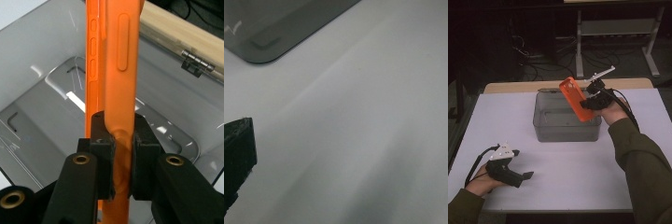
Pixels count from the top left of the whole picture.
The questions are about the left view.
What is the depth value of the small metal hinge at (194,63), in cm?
18.4 cm.
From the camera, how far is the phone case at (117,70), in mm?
73 mm.
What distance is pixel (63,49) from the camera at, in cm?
29.7 cm.
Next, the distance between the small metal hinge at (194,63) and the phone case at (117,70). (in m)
0.134 m.
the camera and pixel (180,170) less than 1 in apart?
No.
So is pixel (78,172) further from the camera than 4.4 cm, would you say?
Yes.
